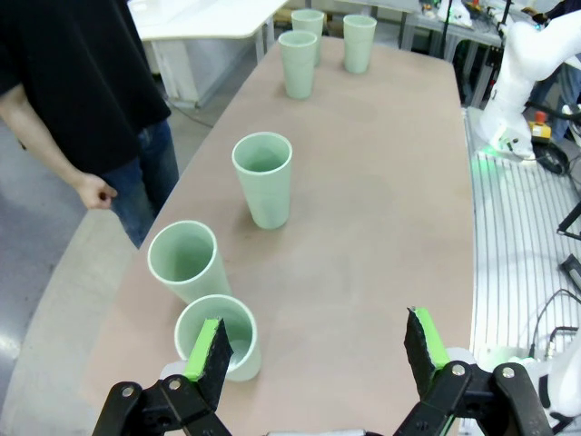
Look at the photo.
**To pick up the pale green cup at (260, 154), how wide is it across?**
Around 7.7 cm.

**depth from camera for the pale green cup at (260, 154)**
Around 51.8 cm.

